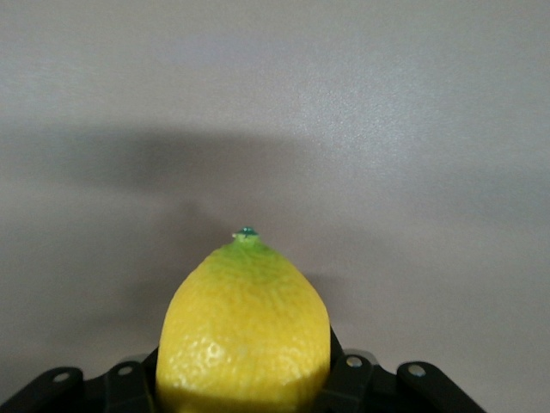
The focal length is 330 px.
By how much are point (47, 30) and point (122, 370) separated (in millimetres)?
165

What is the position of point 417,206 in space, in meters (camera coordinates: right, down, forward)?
(0.077, -0.001, 0.183)

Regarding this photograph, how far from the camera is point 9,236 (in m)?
0.19

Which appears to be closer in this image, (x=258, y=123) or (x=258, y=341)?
(x=258, y=341)

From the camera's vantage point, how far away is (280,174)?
0.18 metres

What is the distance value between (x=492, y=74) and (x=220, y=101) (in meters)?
0.14

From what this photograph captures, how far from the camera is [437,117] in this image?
173mm

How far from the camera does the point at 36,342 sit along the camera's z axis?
199mm

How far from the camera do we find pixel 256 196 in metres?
0.18

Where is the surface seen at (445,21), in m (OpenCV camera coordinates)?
(0.084, -0.093, 0.164)

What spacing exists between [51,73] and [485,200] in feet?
0.79

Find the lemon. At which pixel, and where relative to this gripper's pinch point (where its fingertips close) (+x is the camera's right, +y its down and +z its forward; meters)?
[245, 335], offset (0.002, -0.023, -0.068)

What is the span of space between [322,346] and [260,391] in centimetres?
2.6

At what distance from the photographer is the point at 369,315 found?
0.20 m

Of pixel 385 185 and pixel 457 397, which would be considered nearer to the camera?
pixel 457 397

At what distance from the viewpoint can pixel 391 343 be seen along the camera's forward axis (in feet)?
0.65

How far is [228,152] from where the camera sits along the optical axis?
0.18 m

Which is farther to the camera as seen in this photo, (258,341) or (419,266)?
(419,266)
